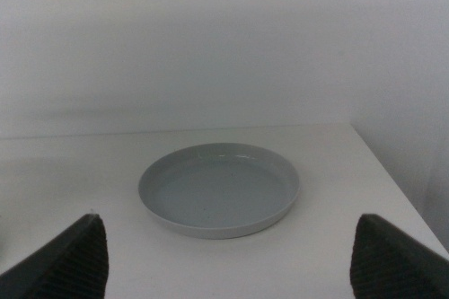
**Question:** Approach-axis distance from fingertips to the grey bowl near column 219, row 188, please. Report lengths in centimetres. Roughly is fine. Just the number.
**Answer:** 34

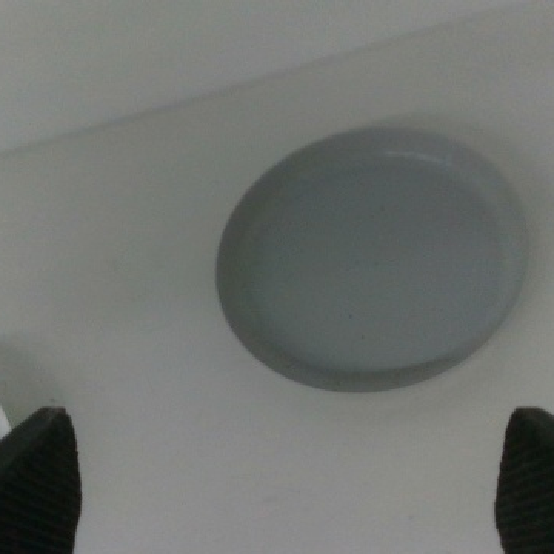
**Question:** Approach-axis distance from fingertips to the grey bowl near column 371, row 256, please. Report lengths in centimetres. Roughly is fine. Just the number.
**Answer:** 31

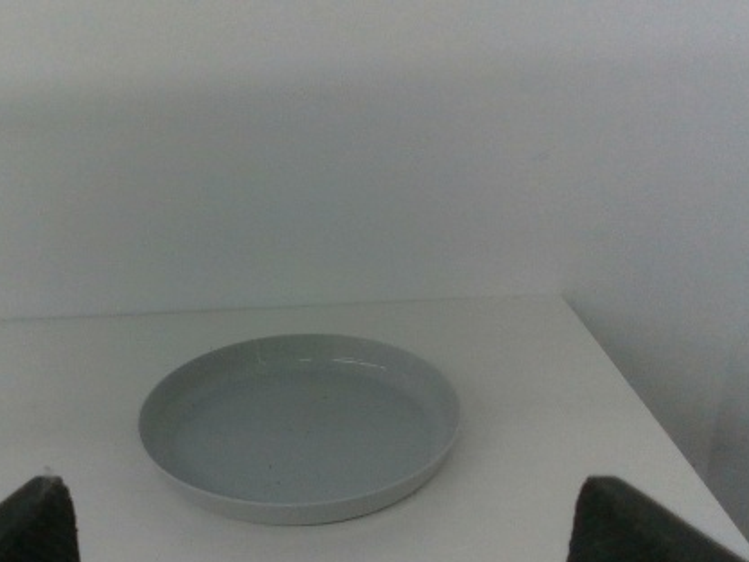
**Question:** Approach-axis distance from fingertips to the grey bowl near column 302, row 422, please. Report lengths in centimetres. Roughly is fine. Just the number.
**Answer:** 34

